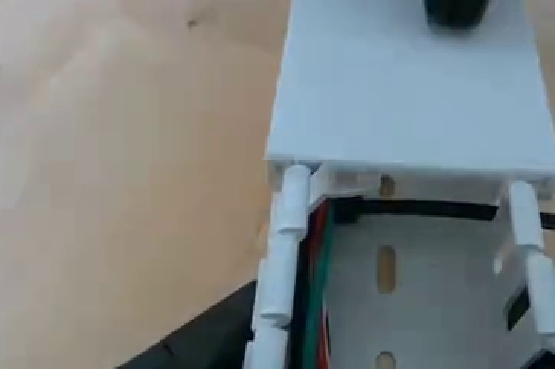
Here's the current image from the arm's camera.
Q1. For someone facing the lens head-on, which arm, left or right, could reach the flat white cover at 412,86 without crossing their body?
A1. Left.

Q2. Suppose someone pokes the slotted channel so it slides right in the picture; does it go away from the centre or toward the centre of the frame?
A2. Away from the centre.

